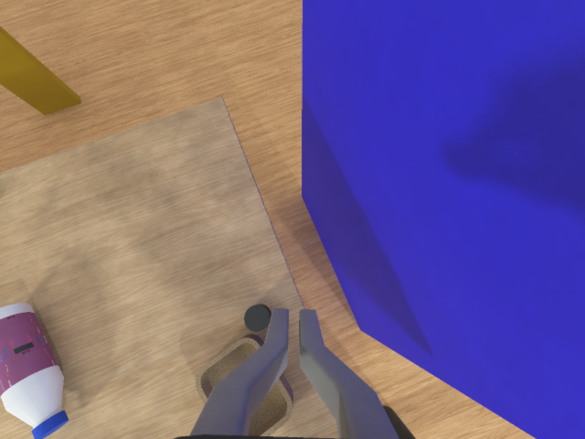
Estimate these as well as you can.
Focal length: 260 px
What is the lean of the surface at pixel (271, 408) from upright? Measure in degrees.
around 90°
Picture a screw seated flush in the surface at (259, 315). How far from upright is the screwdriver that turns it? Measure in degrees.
around 0°
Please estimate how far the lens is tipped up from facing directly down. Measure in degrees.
around 16°
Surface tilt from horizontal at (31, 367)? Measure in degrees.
around 52°
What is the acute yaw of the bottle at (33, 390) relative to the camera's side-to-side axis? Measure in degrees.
around 52°
